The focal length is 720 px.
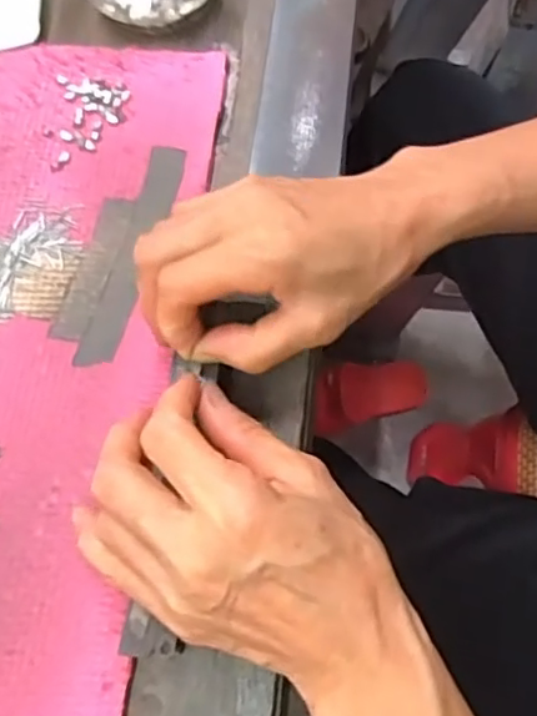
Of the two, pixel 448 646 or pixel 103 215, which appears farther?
pixel 448 646

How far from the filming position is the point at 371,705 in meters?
0.269

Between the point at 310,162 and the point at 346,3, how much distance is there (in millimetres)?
112

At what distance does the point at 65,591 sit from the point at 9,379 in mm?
100

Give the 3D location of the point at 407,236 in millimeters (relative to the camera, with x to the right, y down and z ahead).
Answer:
(59, -52, 293)

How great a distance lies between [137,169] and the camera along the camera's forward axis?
0.383 metres

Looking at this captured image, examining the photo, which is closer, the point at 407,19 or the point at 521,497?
the point at 521,497

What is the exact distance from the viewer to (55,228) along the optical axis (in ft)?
1.240

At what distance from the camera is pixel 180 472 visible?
26.9cm

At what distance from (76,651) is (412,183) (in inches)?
9.52

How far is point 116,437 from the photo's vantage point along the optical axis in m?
0.297

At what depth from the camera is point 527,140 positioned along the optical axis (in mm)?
319

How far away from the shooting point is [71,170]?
386 mm

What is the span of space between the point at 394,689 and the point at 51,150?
1.007ft

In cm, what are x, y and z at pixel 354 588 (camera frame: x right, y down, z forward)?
(3.3, 8.2, 27.0)

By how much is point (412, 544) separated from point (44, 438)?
257 millimetres

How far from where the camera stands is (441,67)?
0.555 m

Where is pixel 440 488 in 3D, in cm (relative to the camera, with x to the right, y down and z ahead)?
(13.6, 9.9, 56.5)

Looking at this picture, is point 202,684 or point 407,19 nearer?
point 202,684

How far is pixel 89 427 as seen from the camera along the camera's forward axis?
0.348 m

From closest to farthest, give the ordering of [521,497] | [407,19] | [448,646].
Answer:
[448,646]
[521,497]
[407,19]

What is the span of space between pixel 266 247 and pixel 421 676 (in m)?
0.167

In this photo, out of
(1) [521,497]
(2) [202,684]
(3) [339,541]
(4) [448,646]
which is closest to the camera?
(3) [339,541]
